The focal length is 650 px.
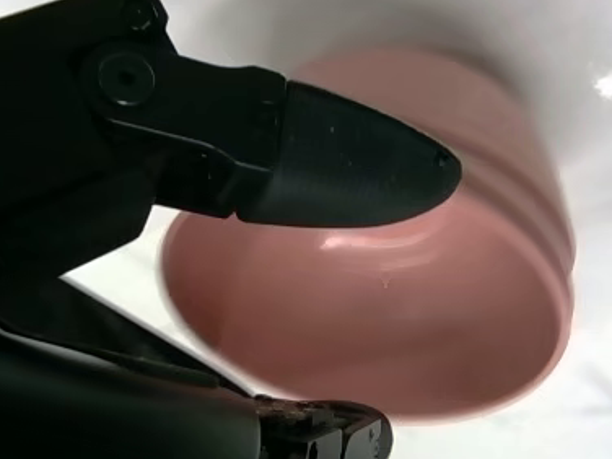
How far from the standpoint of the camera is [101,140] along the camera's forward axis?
0.086 m

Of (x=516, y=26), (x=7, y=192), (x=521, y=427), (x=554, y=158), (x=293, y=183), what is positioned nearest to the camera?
(x=7, y=192)

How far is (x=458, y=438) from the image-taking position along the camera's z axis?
1.562 feet

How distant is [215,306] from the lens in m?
0.236

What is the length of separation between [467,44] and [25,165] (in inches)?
6.84

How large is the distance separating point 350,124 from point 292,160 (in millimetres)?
14

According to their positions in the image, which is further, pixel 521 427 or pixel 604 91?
pixel 521 427

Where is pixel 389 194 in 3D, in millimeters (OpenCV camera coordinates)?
(14, -6, 110)

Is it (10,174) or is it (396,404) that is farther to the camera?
(396,404)

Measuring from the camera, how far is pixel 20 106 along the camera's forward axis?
80 mm

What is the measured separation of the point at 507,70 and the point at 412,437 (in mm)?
352

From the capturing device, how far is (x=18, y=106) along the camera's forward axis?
0.080m

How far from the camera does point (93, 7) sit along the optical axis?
0.292 feet

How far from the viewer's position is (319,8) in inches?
8.71

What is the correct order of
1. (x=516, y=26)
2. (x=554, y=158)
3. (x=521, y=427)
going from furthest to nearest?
(x=521, y=427), (x=554, y=158), (x=516, y=26)

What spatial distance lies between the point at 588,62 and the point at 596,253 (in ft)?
0.331

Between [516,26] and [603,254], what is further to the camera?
[603,254]

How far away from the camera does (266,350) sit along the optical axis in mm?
244

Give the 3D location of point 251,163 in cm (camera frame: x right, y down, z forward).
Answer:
(-0.8, -0.9, 9.3)

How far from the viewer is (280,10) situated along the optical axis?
22.5 centimetres

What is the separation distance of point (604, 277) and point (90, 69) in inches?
10.39

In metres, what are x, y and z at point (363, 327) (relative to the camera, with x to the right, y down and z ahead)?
(0.022, 0.038, 0.245)
